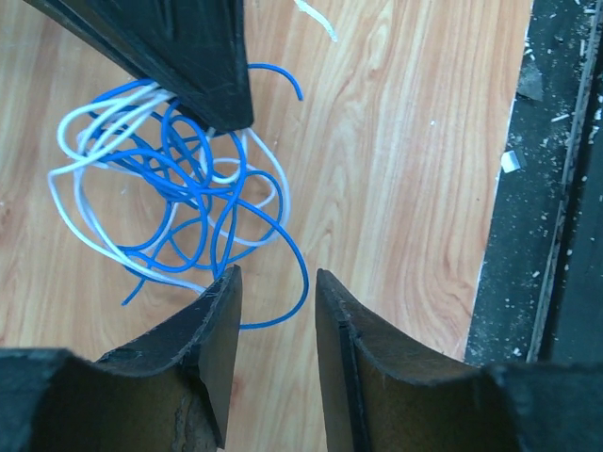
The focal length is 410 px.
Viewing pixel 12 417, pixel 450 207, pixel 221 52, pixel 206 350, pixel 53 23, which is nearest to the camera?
pixel 12 417

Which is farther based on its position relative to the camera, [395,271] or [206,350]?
[395,271]

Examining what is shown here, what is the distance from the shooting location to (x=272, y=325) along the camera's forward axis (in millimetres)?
219

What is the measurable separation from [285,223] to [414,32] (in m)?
0.124

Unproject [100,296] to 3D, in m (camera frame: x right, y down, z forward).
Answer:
(-0.115, 0.040, 0.226)

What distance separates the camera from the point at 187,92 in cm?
12.0

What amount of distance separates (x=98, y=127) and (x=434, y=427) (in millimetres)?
121

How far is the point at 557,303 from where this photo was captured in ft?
0.685

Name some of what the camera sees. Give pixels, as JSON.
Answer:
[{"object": "blue-and-white cables", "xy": [176, 198]}]

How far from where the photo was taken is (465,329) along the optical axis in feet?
0.693

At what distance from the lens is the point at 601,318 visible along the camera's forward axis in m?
0.205

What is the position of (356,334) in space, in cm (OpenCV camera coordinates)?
(1.2, 2.4, 8.8)

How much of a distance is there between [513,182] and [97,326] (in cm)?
24.8

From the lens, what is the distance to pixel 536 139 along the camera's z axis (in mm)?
230

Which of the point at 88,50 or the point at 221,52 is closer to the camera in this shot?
the point at 221,52

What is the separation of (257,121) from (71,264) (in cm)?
13.5

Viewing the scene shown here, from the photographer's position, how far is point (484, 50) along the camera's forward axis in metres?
0.218

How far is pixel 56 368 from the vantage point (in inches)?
1.31
